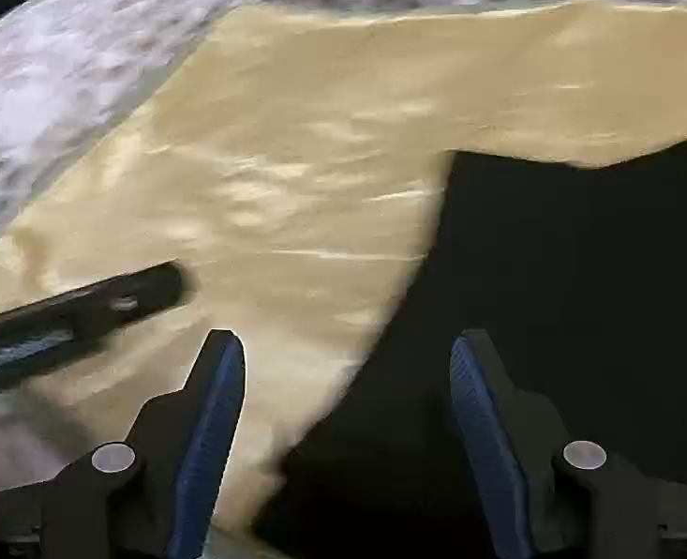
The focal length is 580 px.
<question>Depth estimate for the black pants at 657,340, please. Report lengths in cm.</question>
<answer>Around 18.5 centimeters.</answer>
<question>How far does the gold satin sheet at 348,153 lie from the point of view of this shot, in cm?</question>
<answer>39.5 centimeters.</answer>
<question>Which one's further back, the spot at 368,468 or the spot at 463,320?</question>
<answer>The spot at 463,320, I'd say.</answer>
<question>What's the distance to the spot at 220,154 from the camera position, in cm?</question>
<answer>I'd estimate 42.8 centimeters.</answer>
